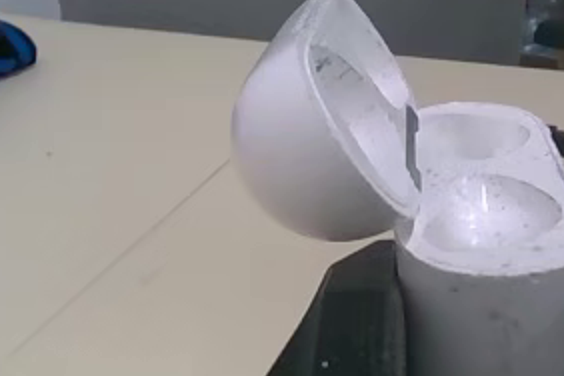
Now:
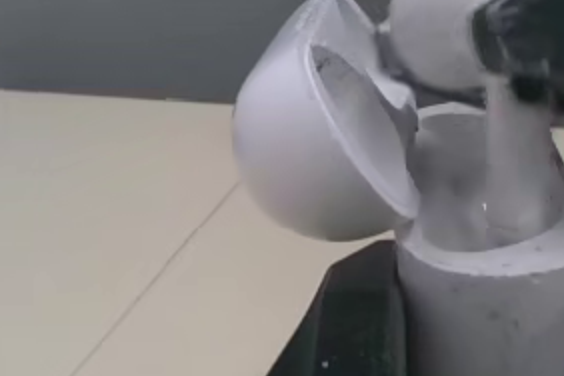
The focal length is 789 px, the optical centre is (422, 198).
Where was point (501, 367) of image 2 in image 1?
moved
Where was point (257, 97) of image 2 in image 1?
on the gripper
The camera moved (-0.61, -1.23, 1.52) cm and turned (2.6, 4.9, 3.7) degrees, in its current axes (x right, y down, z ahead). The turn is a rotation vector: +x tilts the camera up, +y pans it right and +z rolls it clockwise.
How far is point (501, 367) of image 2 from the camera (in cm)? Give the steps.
Same point in image 1: it moved, so can't triangulate
Depth ≈ 7.7 cm
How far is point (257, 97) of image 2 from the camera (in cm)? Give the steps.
Same point in image 1: it moves with the camera, so can't triangulate
Depth ≈ 7.5 cm
